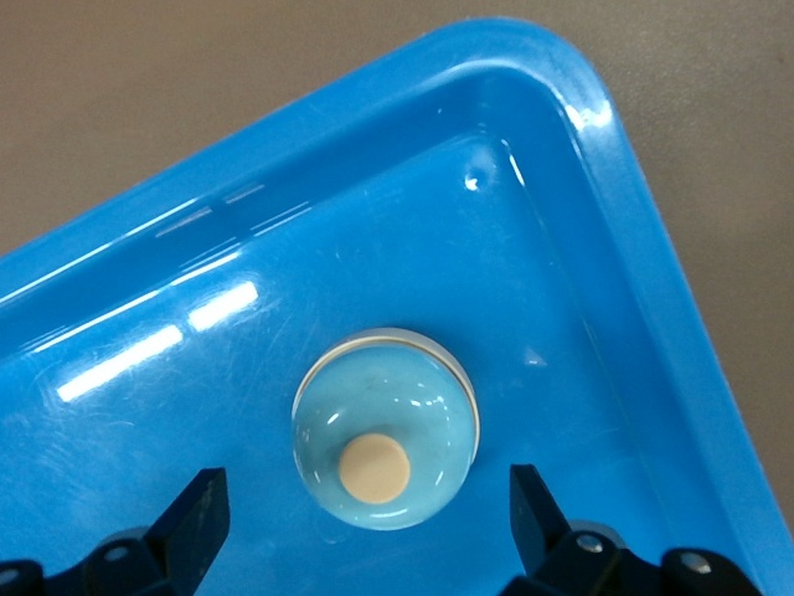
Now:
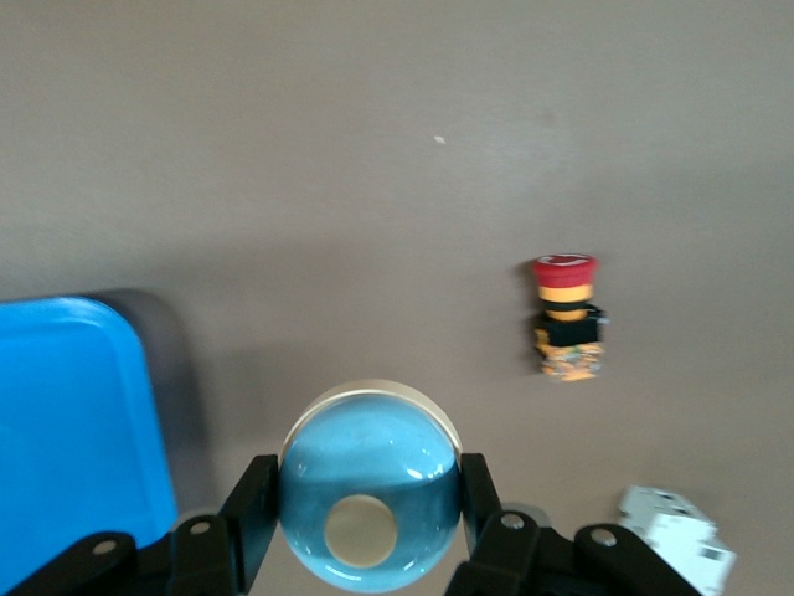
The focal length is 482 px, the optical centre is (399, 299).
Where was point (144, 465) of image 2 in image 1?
[663, 345]
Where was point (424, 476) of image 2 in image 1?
moved
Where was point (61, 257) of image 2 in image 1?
[366, 32]
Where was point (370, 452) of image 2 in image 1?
moved
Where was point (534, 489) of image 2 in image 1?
out of view
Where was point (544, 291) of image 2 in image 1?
out of view
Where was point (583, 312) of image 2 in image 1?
out of view
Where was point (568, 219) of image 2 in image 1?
out of view
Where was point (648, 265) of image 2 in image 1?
out of view
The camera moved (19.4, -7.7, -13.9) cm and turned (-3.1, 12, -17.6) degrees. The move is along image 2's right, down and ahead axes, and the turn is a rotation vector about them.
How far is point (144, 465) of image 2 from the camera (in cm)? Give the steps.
Match in image 1: (663, 345)
Lens distortion: small
Corrected for the turn = (663, 345) rotated by (3.1, -12, 17.6) degrees = (524, 373)
Disparity in x = 524 − 144 = 380 px
Pixels from centre = 524 − 399 = 125 px
Depth = (focal length × move right − pixels from centre × move ahead) / disparity = (482 × 19.4 − 125 × (-13.9)) / 380 = (9350.8 − (-1737.5)) / 380 = 11088.3 / 380 = 29.2 cm
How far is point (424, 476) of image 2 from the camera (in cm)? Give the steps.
Match in image 1: it moved, so can't triangulate
Depth ≈ 13.5 cm
